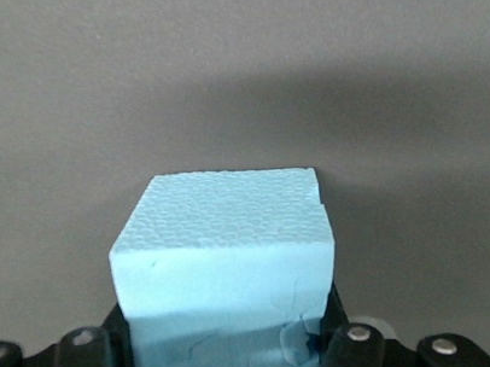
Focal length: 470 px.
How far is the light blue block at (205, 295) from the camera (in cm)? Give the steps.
True size: about 5.4 cm
Edges: (117, 295), (326, 295)
Size in the image = 326 - 117 = 209 px
Depth = focal length * true size / size in the image = 470 * 5.4 / 209 = 12.1 cm
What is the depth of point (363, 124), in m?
0.169
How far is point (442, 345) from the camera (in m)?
0.108
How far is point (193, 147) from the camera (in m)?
0.172
